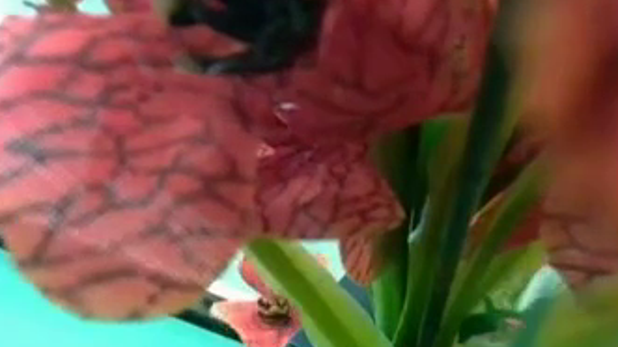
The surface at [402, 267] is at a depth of 8.0 centimeters.
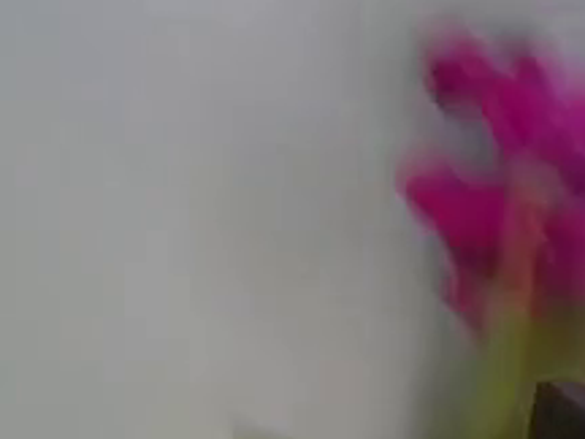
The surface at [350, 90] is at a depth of 26.8 centimeters.
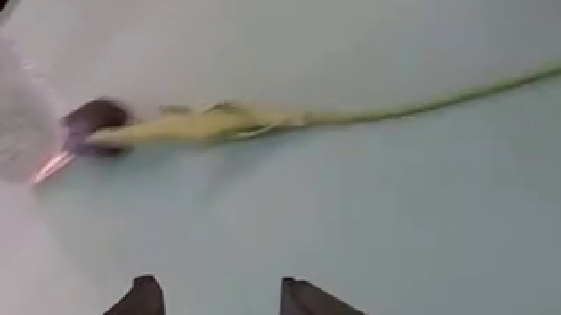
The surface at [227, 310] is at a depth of 26.1 centimeters.
